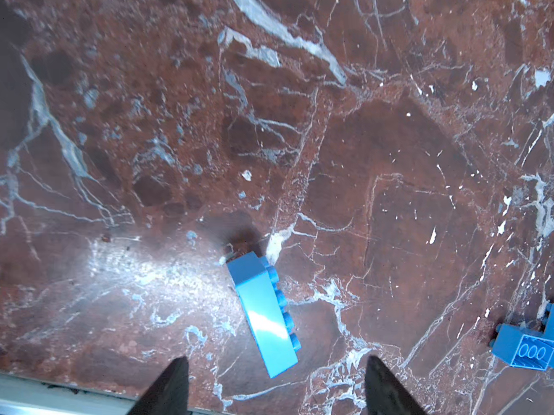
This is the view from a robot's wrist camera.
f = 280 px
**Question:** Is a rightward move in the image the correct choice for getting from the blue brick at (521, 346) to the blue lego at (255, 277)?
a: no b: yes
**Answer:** a

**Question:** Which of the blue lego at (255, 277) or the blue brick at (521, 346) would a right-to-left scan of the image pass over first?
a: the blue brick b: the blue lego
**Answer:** a

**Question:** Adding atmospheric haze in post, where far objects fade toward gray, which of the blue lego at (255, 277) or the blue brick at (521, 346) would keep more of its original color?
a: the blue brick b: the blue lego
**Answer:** b

